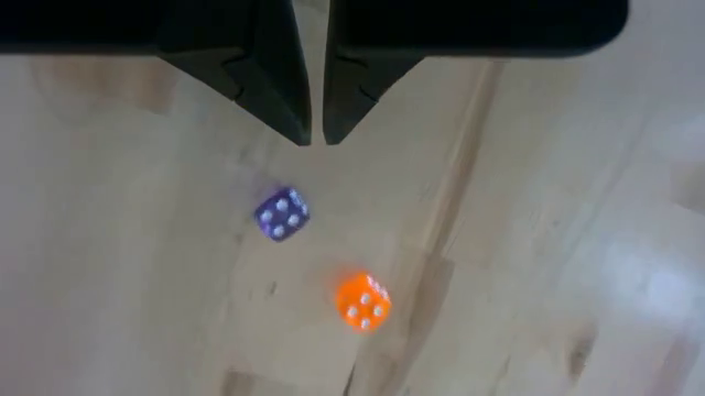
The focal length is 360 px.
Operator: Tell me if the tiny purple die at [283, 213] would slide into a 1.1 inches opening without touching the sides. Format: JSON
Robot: {"answer": true}
